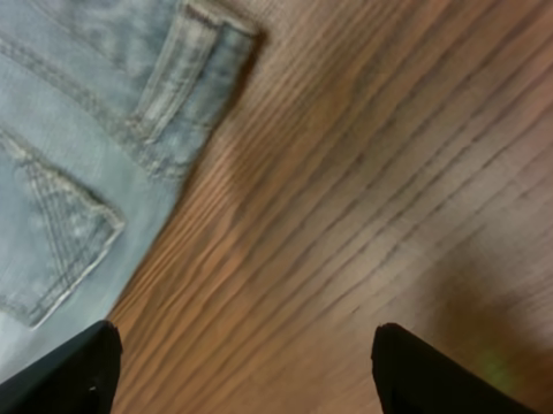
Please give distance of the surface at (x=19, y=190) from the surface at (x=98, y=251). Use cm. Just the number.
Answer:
5.1
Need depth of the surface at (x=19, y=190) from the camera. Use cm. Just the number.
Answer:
18.1
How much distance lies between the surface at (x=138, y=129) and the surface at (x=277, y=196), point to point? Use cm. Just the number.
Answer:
6.9
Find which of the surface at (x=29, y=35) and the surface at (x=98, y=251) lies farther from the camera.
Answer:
surface at (x=98, y=251)
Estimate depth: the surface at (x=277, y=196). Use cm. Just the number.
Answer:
17.0
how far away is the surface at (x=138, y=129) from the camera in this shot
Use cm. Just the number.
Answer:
16.2
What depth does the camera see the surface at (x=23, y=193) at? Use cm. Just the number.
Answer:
18.2
